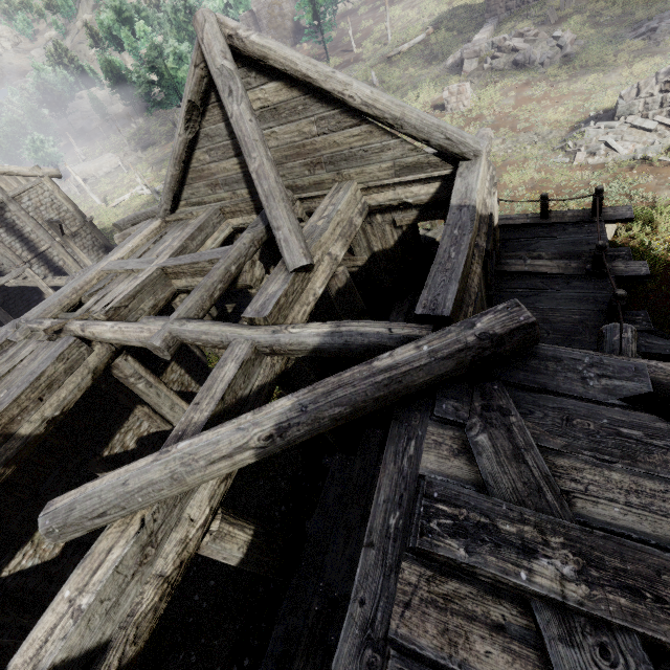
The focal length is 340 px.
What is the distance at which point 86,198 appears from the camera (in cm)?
4544

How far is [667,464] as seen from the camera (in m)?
2.37

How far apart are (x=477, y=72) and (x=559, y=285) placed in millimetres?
19098

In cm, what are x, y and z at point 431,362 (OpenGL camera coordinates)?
(82, -23, -284)

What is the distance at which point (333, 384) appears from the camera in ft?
9.73

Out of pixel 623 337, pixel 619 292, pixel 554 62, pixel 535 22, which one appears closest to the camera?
pixel 623 337

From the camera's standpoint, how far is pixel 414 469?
8.70ft

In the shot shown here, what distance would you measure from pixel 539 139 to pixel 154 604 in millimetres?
19569

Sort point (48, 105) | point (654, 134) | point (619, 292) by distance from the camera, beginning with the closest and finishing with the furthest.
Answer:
point (619, 292)
point (654, 134)
point (48, 105)

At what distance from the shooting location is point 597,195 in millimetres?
8141

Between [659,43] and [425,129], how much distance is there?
808 inches

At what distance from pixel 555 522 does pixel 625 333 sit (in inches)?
83.1

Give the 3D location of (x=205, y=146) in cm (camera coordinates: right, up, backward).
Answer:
(-301, 440, -780)

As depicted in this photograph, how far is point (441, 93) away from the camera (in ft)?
66.6

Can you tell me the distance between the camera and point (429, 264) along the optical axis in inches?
332

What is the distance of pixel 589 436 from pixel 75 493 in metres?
4.54

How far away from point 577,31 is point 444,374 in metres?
26.8

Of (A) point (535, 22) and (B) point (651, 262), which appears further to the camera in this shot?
(A) point (535, 22)

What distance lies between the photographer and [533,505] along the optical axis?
7.47 ft

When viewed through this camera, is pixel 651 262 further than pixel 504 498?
Yes

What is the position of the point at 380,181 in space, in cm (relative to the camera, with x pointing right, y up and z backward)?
(94, 316, -690)

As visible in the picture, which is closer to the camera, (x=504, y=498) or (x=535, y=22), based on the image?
(x=504, y=498)

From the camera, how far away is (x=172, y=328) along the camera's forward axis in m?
5.30
